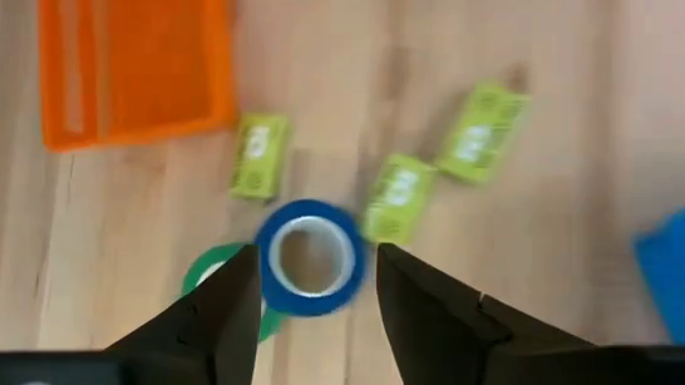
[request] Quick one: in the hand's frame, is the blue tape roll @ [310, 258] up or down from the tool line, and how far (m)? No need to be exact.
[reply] down by 0.07
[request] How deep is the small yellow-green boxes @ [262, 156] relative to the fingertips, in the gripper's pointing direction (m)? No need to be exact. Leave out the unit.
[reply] 0.14
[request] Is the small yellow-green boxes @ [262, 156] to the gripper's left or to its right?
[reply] left
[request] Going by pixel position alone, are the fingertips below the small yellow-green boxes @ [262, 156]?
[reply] yes
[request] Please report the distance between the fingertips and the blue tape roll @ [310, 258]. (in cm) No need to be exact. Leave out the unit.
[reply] 14
